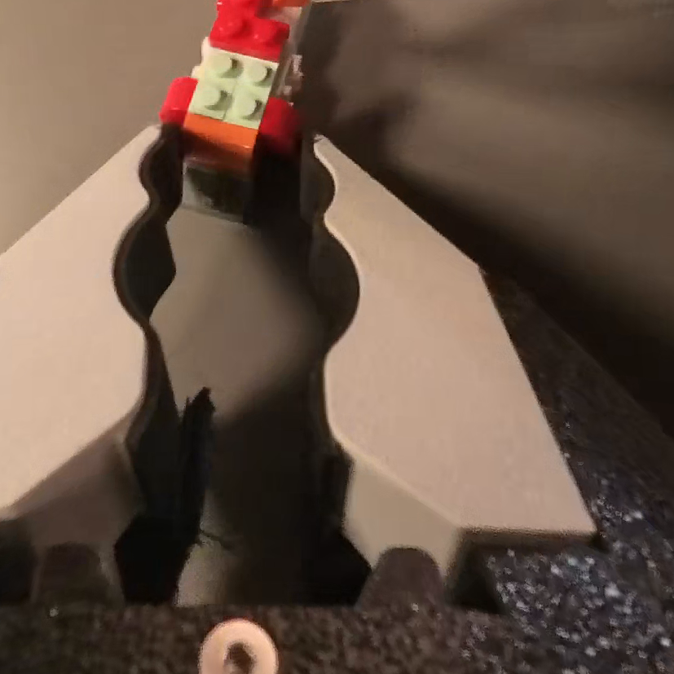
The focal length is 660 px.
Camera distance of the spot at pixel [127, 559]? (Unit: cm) Its depth is about 14.2 centimetres.
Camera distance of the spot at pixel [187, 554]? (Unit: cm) Its depth is about 14.2 centimetres.
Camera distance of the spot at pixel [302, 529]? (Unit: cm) Its depth is about 14.3 centimetres.
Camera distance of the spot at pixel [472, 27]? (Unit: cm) Its depth is about 15.5 centimetres.
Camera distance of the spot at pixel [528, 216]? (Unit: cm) Its depth is about 15.1 centimetres.
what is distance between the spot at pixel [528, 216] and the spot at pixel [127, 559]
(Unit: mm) ~112 millimetres
